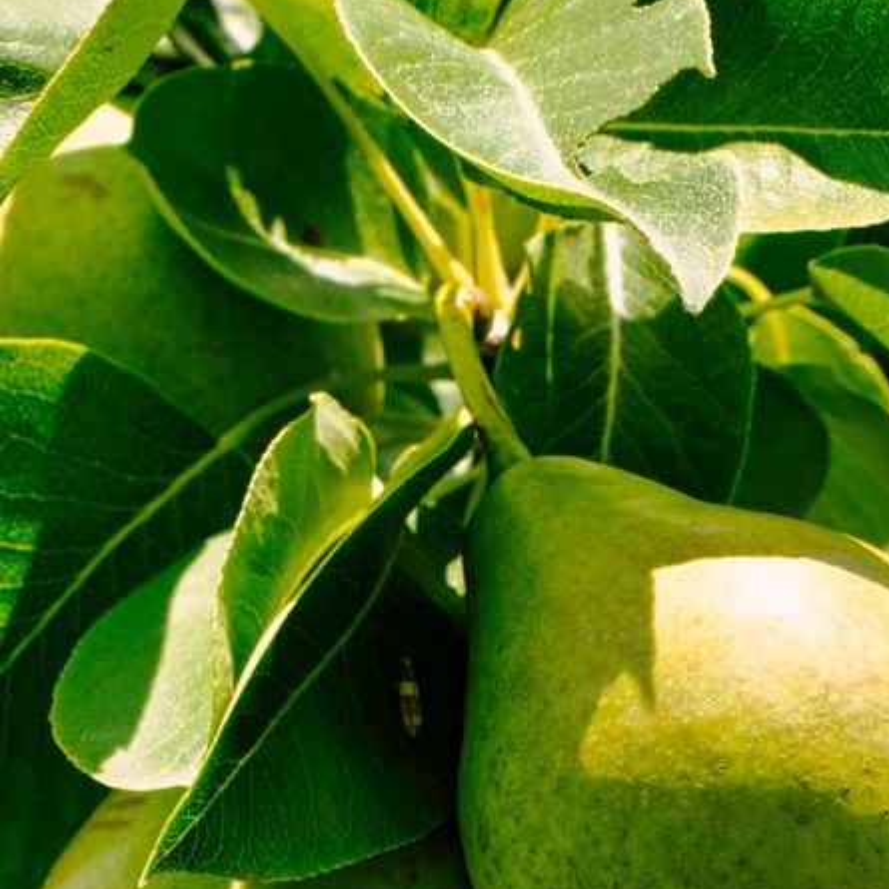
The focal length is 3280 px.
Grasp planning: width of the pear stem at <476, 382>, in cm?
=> 0.5 centimeters.
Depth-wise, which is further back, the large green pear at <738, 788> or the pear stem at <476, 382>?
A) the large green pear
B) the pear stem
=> B
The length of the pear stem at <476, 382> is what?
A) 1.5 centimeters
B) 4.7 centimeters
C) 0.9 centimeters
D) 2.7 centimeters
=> D
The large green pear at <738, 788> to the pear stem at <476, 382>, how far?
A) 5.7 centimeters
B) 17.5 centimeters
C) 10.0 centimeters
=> C
